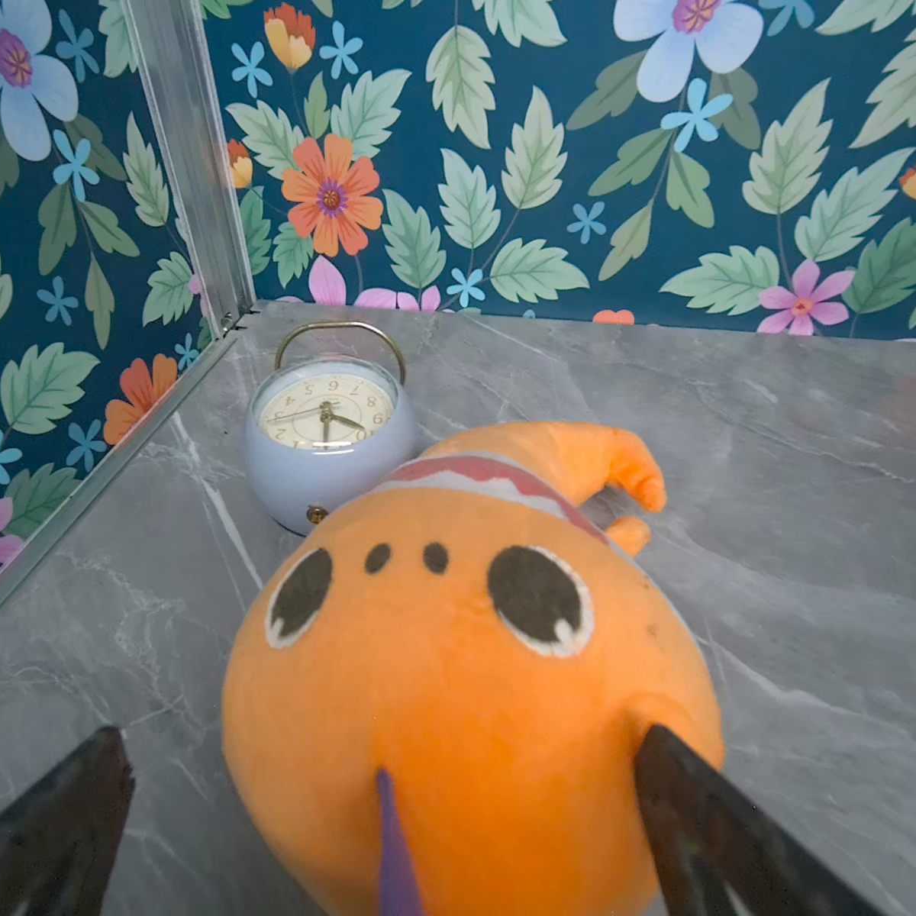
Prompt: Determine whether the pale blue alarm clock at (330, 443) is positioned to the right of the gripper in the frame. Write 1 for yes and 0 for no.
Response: 0

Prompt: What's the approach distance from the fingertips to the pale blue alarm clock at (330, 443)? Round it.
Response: approx. 0.16 m

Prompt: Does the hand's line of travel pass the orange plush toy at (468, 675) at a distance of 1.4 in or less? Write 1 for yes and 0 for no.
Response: 1

